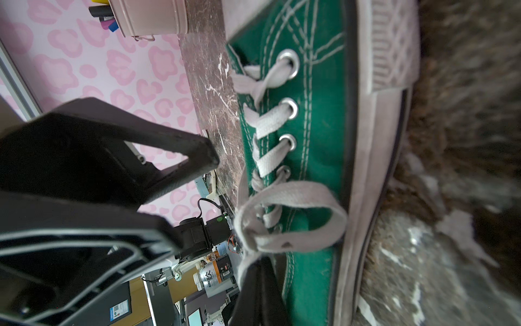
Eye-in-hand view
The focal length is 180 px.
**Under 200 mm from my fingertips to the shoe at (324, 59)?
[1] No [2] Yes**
[2]

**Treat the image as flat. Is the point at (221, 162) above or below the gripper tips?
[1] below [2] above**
[2]

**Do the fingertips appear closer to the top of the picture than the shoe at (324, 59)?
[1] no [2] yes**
[1]

